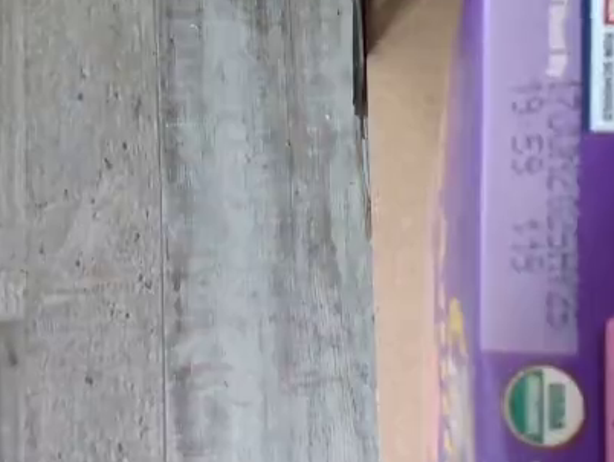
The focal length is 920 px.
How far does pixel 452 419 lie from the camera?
0.15 m

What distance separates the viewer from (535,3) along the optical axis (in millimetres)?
117

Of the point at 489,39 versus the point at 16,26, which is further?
the point at 16,26

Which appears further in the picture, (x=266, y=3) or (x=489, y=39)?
(x=266, y=3)

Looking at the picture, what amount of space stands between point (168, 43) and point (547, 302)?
1.030 ft

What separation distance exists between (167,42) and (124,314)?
0.12 metres

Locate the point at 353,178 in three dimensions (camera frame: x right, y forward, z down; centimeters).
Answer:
(2.0, 39.3, -2.3)

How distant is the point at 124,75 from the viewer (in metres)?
0.40

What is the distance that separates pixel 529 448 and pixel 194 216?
0.964ft

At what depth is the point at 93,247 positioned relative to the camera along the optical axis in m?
0.40

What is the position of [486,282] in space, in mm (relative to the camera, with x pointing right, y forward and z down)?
(23, 117, 7)

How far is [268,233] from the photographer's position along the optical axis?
39.4 cm

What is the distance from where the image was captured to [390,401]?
31.6cm

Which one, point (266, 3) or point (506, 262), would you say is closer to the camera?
point (506, 262)

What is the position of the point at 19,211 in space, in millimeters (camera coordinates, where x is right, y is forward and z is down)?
(-121, 400, -8)

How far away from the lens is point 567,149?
0.12m

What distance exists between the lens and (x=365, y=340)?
0.39m

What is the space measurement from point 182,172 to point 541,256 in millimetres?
296

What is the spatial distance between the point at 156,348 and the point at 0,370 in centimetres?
6.4

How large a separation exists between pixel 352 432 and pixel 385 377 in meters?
0.08

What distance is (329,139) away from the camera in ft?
1.29
